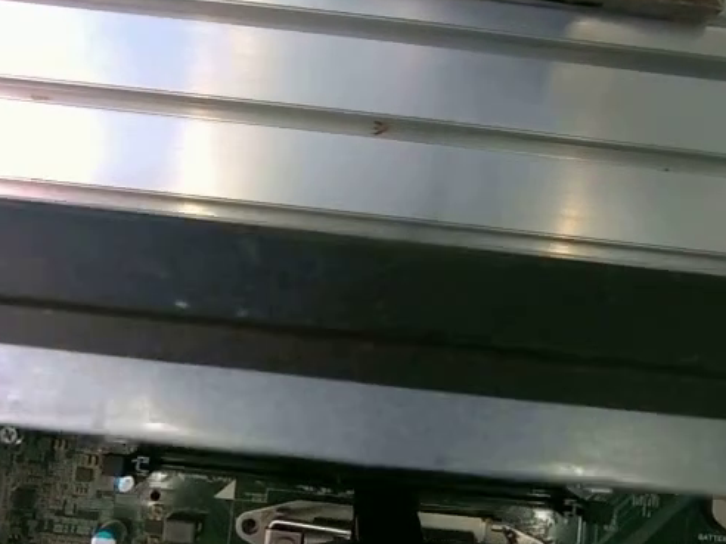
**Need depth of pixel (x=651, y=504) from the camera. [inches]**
7.7 in.

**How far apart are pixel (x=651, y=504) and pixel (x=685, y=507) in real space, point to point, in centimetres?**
1.2 cm.

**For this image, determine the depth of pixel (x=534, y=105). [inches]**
9.3 in.

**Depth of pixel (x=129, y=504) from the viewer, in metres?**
0.187 m.

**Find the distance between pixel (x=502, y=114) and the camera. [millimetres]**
235 mm.

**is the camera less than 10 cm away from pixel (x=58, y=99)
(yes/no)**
No.

